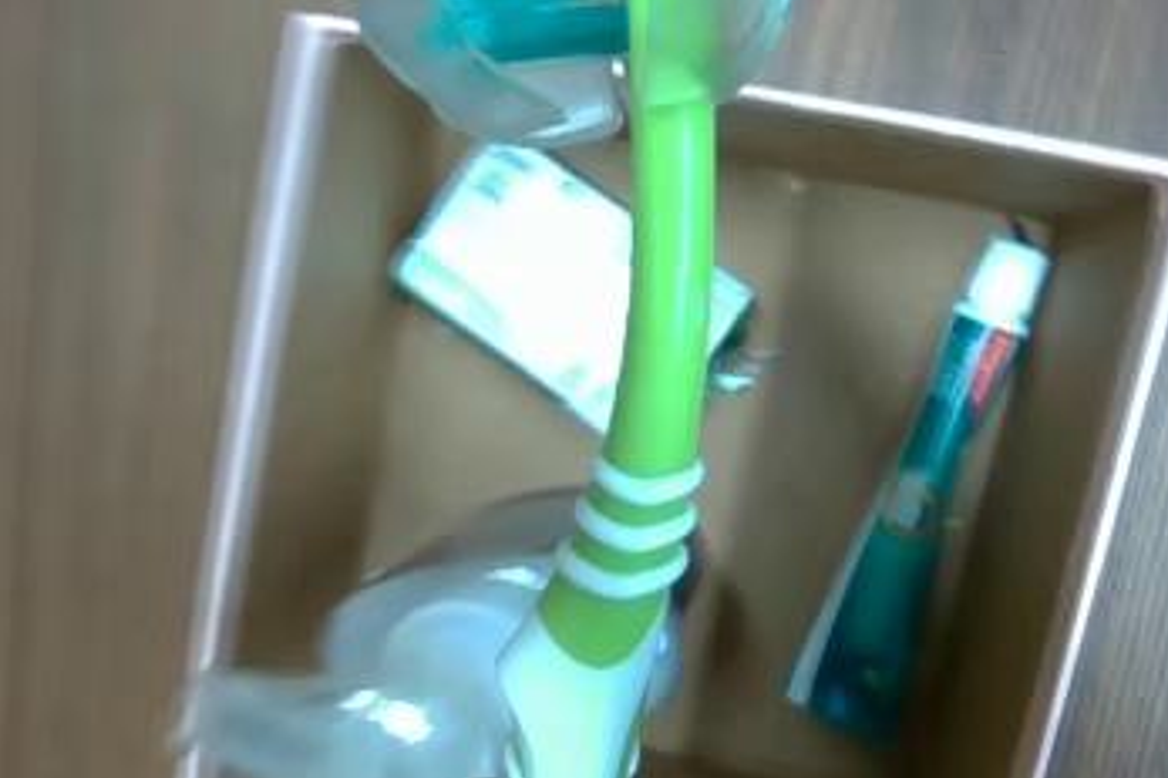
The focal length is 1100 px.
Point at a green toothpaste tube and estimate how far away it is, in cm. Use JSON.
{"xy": [849, 688], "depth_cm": 32.1}
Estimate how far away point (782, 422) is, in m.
0.328
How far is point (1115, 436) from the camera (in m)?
0.222
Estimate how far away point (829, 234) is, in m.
0.319
